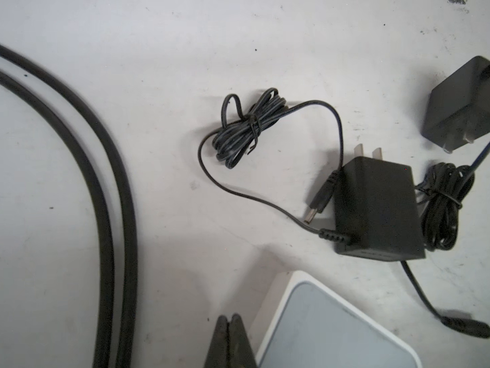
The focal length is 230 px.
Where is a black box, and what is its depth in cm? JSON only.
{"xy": [467, 101], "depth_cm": 14.5}
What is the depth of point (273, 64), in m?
0.169
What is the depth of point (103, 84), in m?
0.140
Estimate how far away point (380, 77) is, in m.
0.185
